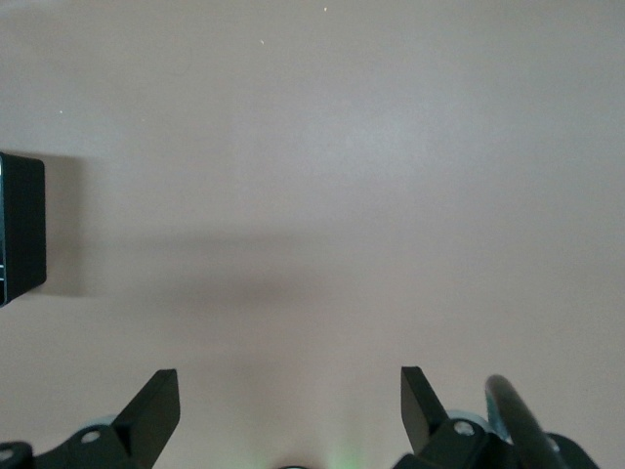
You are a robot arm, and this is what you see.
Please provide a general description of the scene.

The view shows a mostly empty, pale grey surface with soft shadows and a faint sheen. A dark, box-like object is partly visible at the left edge, and two black gripper fingers extend into view from the bottom. A curved dark cable or tube is also visible near the finger on the right, and there is a faint green glow at the bottom edge.

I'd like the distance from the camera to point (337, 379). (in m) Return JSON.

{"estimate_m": 0.708}

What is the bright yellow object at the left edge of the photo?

The object at the left edge is black or very dark, not bright yellow.

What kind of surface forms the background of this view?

A plain, light greyish surface

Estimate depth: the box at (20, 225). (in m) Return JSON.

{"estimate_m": 0.589}

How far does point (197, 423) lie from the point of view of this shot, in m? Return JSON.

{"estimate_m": 0.724}

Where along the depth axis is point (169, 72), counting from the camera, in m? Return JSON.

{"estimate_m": 0.629}

